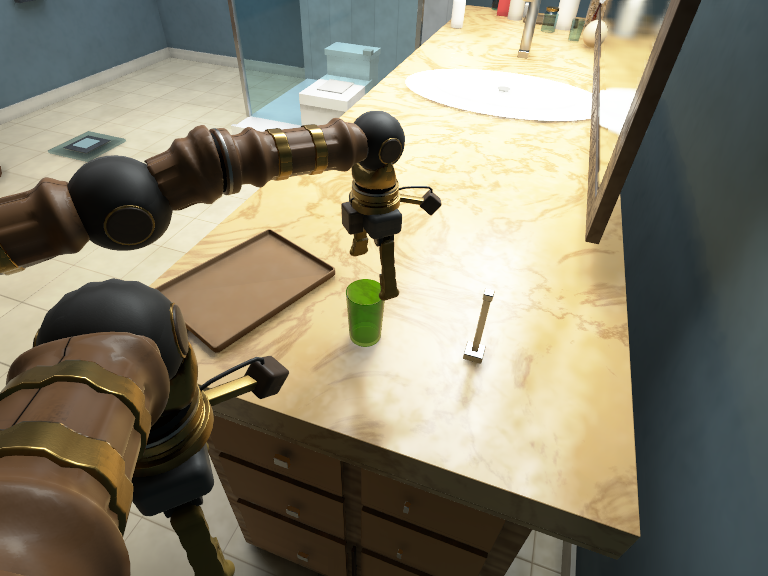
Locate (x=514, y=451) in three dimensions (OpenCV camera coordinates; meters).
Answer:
(0.196, 0.246, 0.699)

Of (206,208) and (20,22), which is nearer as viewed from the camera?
(206,208)

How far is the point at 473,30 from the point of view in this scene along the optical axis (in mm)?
2646

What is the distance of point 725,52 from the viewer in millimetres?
1211

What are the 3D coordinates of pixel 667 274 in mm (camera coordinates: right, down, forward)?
(739, -35, 1211)

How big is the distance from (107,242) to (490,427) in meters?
0.580

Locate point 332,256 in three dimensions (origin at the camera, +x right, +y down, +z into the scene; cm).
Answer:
(-11.5, -7.1, 104.0)

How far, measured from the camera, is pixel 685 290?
1069 millimetres

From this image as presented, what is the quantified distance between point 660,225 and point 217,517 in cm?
164.3

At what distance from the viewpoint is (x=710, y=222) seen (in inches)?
40.54

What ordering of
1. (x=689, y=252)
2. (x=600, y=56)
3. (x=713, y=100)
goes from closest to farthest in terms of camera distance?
1. (x=689, y=252)
2. (x=713, y=100)
3. (x=600, y=56)

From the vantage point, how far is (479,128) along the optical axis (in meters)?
1.604

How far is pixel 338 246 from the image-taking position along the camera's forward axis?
1.069 metres

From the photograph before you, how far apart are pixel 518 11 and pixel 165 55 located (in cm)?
392.5

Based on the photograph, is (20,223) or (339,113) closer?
(20,223)

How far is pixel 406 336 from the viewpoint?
2.843 ft

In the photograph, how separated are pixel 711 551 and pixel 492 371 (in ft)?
1.373

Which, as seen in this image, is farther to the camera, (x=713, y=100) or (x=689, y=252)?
(x=713, y=100)

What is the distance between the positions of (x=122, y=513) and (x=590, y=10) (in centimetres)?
337.5

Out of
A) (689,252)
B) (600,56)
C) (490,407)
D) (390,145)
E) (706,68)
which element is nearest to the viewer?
(390,145)

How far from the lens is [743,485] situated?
2.226 feet

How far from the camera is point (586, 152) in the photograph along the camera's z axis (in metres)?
1.490

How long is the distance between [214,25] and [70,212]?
5181mm
